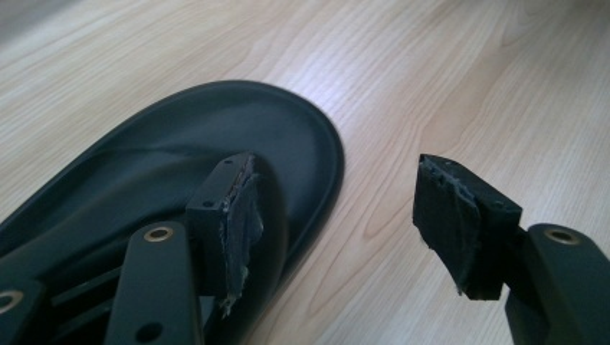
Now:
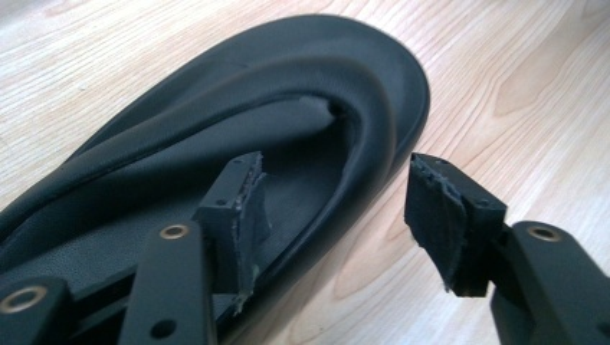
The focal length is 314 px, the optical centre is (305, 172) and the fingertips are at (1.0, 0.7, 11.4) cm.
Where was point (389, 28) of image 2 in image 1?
[306, 79]
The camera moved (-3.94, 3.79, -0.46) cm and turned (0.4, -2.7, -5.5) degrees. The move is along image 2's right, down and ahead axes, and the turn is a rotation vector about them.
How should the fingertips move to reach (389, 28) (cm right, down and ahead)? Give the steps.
Same point in image 1: (306, 79)
Lens distortion: small
Corrected for the turn = (306, 79) rotated by (-0.4, 2.7, 5.5) degrees = (330, 82)
Parallax in x = 330 - 389 = -59 px
Pixels from centre = 330 - 305 = 25 px
Depth = (focal length * move right - pixels from centre * move ahead) / parallax = (314 * (-3.94) - 25 * (-0.46)) / (-59) = (-1237.16 - (-11.5)) / (-59) = -1225.66 / (-59) = 20.8 cm
Right of the camera ≈ 5.6 cm
Down from the camera ≈ -9.7 cm
From the fingertips = (right, down, depth) - fingertips = (5.6, -9.7, 20.8) - (1.0, 0.7, 11.4) = (4.6, -10.4, 9.4) cm
Between the fingers? no
